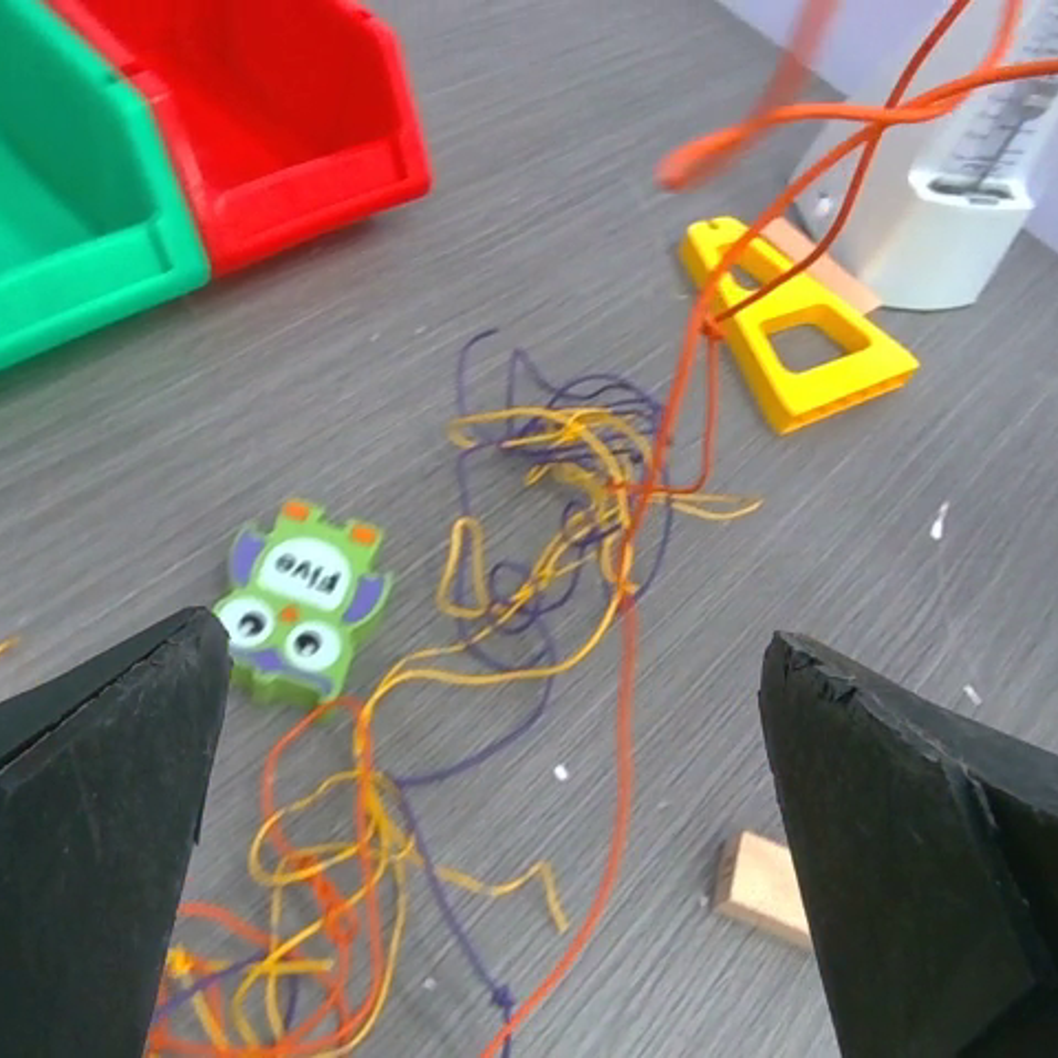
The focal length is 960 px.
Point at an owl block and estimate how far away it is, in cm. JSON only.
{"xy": [300, 607], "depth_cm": 31.6}
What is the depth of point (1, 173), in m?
0.409
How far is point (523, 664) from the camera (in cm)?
34.6
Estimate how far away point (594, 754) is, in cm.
33.4
